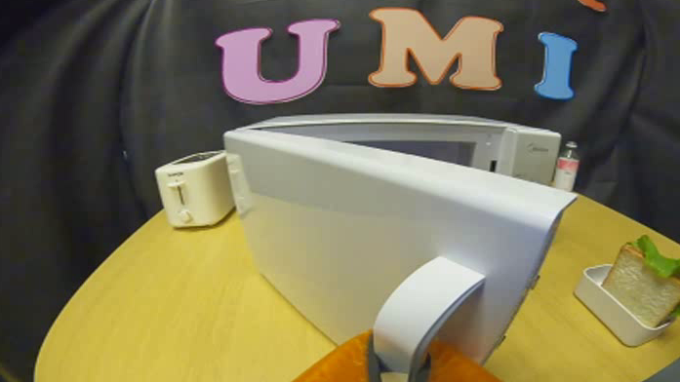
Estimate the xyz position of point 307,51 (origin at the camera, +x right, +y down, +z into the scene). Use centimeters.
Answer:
(-9.4, -38.9, 69.3)

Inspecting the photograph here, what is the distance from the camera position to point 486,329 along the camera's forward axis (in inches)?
4.17

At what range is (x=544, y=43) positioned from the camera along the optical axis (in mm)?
626

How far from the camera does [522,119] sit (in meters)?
0.72

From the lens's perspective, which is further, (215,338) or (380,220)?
(215,338)

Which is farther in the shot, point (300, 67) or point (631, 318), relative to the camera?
point (300, 67)

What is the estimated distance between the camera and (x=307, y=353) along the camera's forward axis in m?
0.26

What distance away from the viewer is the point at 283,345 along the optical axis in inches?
10.64

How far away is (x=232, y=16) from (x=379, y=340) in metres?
0.85

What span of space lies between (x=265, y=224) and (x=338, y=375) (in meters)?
0.20

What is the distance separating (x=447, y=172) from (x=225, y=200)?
59.3 centimetres

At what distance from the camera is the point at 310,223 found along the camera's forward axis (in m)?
0.20

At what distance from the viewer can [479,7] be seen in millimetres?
637

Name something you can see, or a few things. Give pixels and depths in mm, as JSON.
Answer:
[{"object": "wooden table", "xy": [166, 336], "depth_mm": 282}, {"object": "door handle", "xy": [424, 307], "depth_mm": 101}]

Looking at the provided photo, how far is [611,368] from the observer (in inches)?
6.26

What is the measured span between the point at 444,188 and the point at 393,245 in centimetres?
4.4

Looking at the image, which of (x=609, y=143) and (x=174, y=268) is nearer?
(x=174, y=268)

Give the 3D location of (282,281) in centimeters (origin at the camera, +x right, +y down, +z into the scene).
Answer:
(-6.2, 10.3, 30.4)
